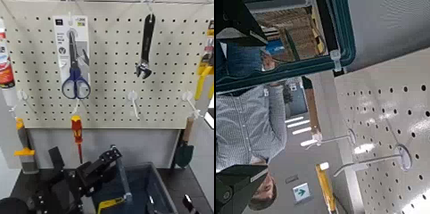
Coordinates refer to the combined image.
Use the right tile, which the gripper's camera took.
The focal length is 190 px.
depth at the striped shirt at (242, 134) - 156 centimetres
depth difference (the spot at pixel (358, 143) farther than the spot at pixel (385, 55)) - 11 centimetres
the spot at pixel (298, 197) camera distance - 312 centimetres
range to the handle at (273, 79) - 16 centimetres
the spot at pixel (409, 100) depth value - 22 centimetres
